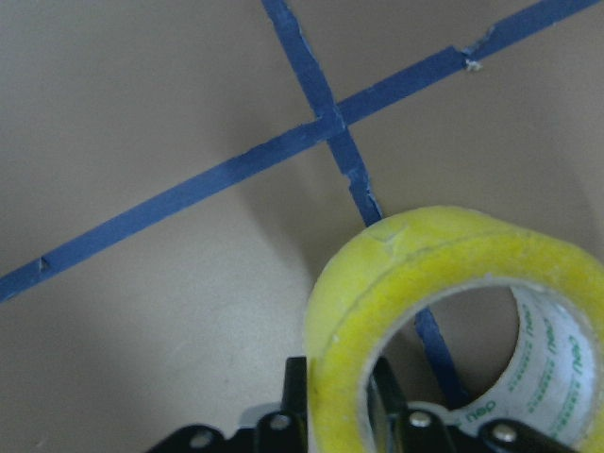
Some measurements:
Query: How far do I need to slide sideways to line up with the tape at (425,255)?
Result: Right by 2.4cm
